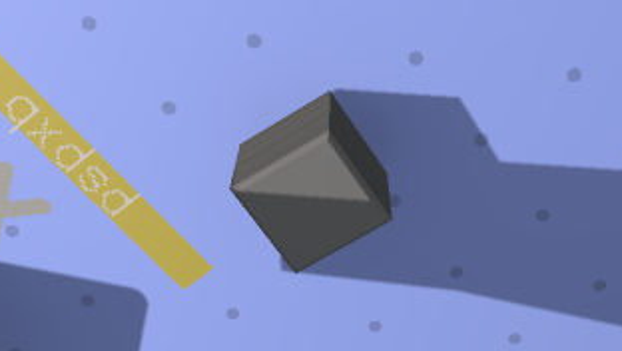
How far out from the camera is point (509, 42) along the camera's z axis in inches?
5.25

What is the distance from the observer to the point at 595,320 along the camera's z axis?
0.155m

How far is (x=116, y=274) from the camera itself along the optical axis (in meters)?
0.153

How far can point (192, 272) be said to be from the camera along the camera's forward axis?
6.00 inches

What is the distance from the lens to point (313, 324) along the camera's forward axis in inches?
6.16

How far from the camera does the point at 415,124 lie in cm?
14.0

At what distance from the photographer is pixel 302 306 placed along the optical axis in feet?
0.508

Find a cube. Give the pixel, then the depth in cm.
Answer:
(311,182), 12.6 cm
